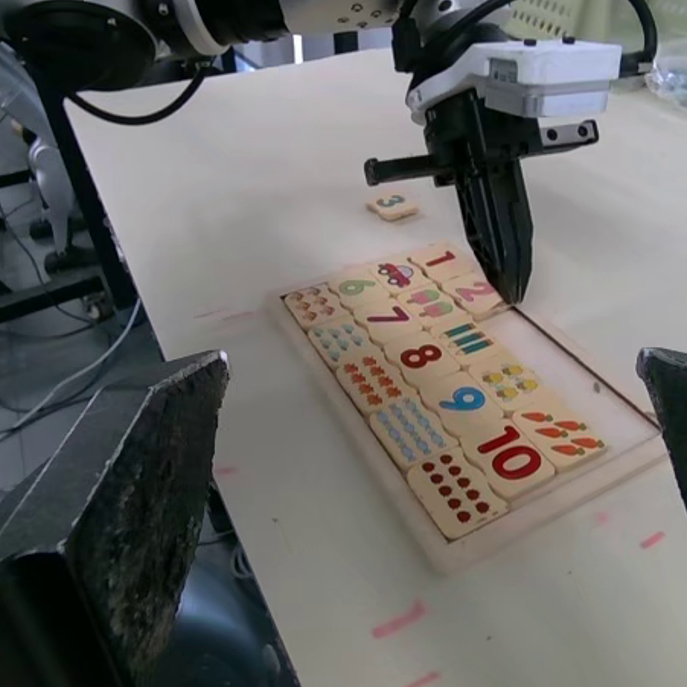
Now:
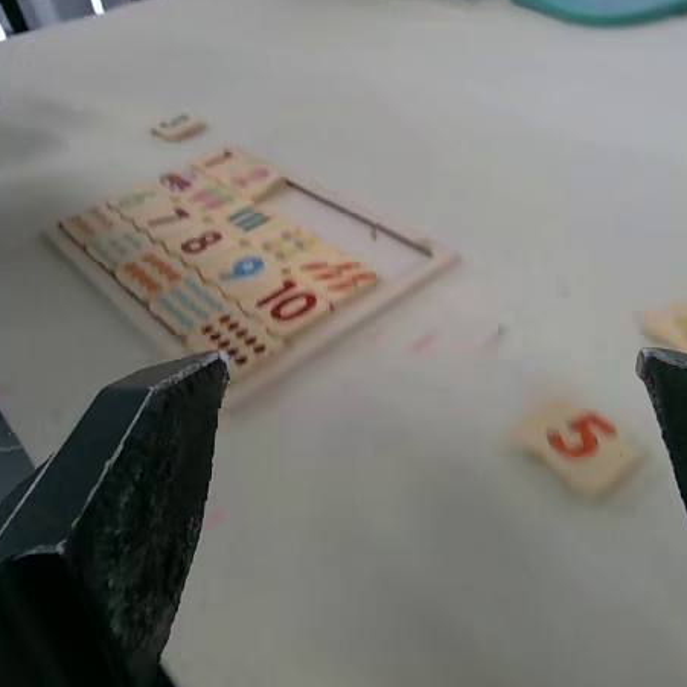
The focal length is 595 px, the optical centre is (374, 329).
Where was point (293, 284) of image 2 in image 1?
[515, 433]
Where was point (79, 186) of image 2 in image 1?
[300, 257]
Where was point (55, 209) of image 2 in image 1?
[280, 277]
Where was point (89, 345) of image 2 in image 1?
[309, 448]
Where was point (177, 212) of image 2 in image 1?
[396, 312]
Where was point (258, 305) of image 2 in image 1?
[479, 450]
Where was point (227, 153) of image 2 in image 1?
[448, 254]
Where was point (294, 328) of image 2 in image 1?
[518, 489]
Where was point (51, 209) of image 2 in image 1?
[273, 277]
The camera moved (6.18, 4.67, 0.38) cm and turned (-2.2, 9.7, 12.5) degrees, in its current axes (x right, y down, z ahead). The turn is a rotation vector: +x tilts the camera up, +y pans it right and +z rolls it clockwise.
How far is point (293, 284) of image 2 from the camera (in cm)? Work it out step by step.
Same point in image 1: (515, 433)
Lens distortion: small
Without the rotation = (515, 433) rotated by (2.2, -9.7, -12.5) degrees = (428, 386)
Disparity in x = 428 - 293 = 135 px
Pixels from centre = 428 - 374 = 54 px
Depth = (focal length * move right - pixels from centre * move ahead) / disparity = (595 * 6.18 - 54 * 0.38) / 135 = (3677.1 - 20.52) / 135 = 3656.58 / 135 = 27.1 cm
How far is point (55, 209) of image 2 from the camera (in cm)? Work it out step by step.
Same point in image 1: (280, 277)
Lens distortion: small
Without the rotation = (280, 277) rotated by (2.2, -9.7, -12.5) degrees = (161, 285)
Disparity in x = 161 - 55 = 106 px
Pixels from centre = 161 - 374 = -213 px
Depth = (focal length * move right - pixels from centre * move ahead) / disparity = (595 * 6.18 - (-213) * 0.38) / 106 = (3677.1 - (-80.94)) / 106 = 3758.04 / 106 = 35.5 cm
